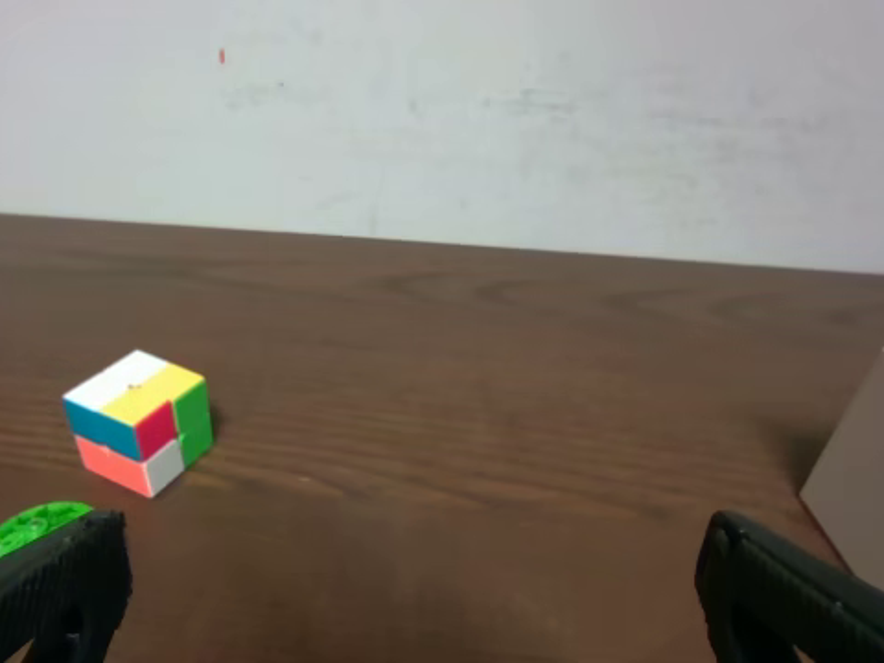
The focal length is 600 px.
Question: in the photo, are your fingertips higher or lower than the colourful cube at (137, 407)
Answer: lower

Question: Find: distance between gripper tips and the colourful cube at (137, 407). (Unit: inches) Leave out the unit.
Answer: 9.3

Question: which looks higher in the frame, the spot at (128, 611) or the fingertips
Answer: the fingertips

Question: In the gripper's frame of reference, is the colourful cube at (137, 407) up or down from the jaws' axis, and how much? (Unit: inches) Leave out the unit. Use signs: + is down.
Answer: 3.5

